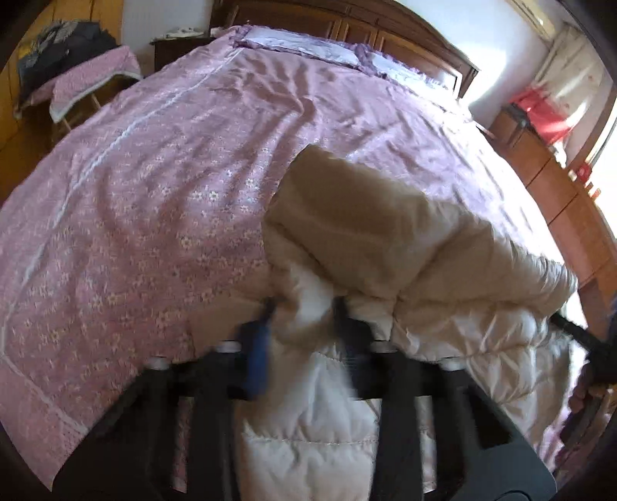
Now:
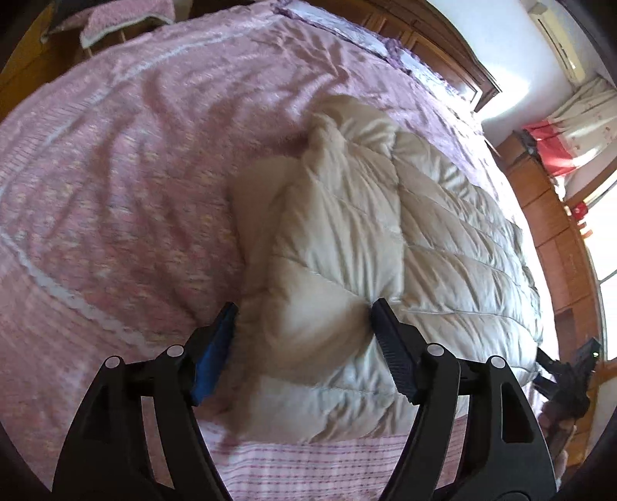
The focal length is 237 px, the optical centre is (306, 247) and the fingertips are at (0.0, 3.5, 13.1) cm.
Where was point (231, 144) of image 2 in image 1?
[178, 272]
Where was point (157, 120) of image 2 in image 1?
[112, 242]
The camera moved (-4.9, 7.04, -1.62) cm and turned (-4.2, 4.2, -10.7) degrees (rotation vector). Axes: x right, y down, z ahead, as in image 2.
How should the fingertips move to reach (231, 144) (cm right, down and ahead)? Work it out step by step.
Match in image 1: (178, 272)
Lens distortion: too large to triangulate
Depth by eye ≈ 17.4 cm
Right of the camera ≈ -6.1 cm
Down from the camera ≈ -8.4 cm
Offset = (right, down, depth) - fingertips = (-6.1, -8.4, 17.4) - (0.0, 3.5, 13.1) = (-6.1, -11.9, 4.3) cm
Between the fingers? no
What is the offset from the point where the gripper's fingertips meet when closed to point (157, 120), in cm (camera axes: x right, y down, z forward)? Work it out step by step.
Match in image 1: (112, 242)
Lens distortion: too large to triangulate
Depth by eye ≈ 16.3 cm
Right of the camera ≈ -13.7 cm
Down from the camera ≈ -11.7 cm
Offset = (right, down, depth) - fingertips = (-13.7, -11.7, 16.3) - (0.0, 3.5, 13.1) = (-13.7, -15.2, 3.2) cm
Between the fingers? no
